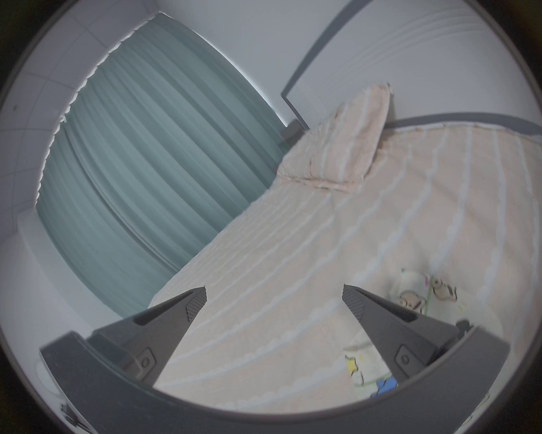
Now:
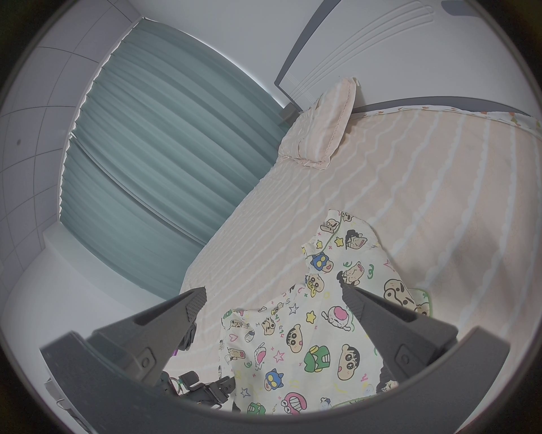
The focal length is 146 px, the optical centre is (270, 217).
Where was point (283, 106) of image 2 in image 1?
[285, 124]
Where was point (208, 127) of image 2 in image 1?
[200, 136]
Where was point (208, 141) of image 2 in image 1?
[197, 151]
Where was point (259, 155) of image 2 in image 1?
[253, 176]
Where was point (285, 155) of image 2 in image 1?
[286, 176]
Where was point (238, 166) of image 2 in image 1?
[228, 185]
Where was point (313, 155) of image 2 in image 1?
[335, 172]
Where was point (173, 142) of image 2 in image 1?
[159, 147]
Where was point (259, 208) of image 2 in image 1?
[248, 242]
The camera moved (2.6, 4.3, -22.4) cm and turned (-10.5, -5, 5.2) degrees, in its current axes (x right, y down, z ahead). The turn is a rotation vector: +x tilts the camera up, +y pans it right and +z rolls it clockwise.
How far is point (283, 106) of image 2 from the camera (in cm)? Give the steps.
In image 1: (285, 124)
Lens distortion: too large to triangulate
Estimated depth ~ 119.7 cm
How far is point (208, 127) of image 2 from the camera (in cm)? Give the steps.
In image 1: (200, 136)
Lens distortion: too large to triangulate
Estimated depth ~ 119.7 cm
